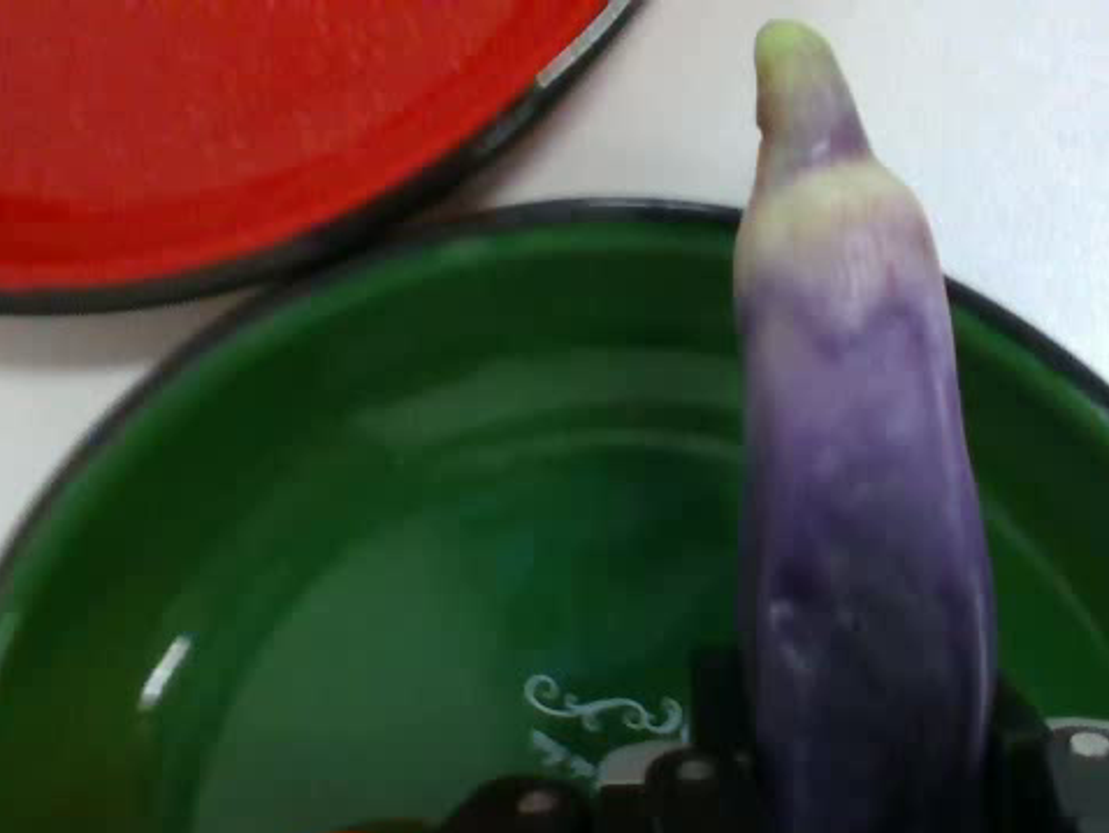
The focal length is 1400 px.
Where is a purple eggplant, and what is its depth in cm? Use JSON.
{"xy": [866, 581], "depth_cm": 15.7}
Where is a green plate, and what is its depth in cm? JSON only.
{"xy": [446, 509], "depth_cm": 24.2}
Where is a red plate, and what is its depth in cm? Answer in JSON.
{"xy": [168, 138], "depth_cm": 24.1}
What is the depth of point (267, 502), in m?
0.240
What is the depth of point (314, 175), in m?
0.233
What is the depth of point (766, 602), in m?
0.161
